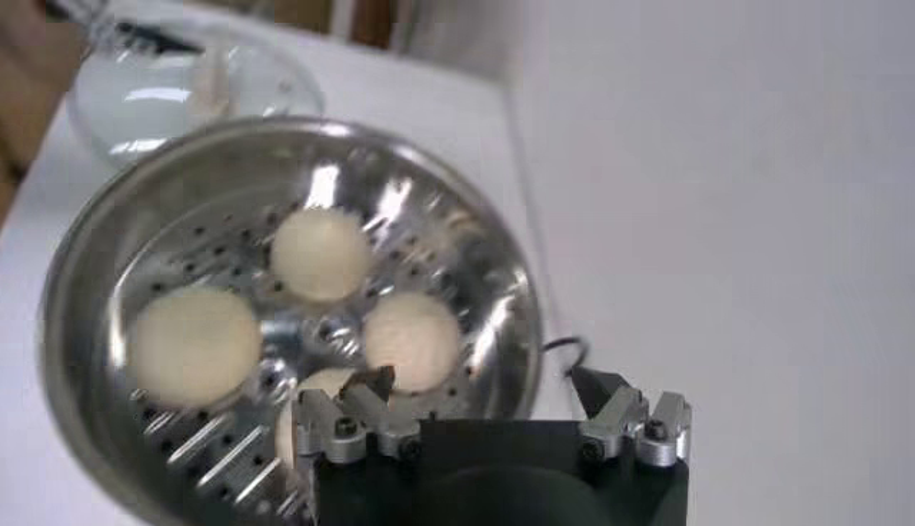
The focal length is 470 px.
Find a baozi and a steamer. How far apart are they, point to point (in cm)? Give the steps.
Baozi: at (322, 255), depth ≈ 34.1 cm
Steamer: at (95, 263), depth ≈ 28.3 cm
Offset across the image ≈ 12.2 cm
Depth offset = 34.1 - 28.3 = 5.8 cm
Total distance = √(offset across the image² + depth offset²) = √(12.2² + 5.8²) = 13.5 cm
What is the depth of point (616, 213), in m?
0.533
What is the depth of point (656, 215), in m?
0.471
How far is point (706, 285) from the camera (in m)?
0.406
